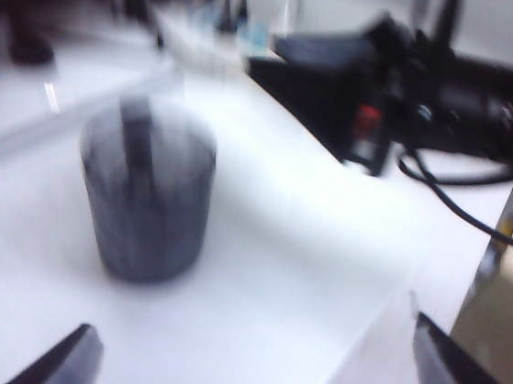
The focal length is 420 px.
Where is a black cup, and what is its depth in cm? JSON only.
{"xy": [149, 196], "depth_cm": 23.5}
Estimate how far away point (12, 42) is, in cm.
42.1
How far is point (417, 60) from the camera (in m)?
0.227
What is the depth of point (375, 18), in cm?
61.1
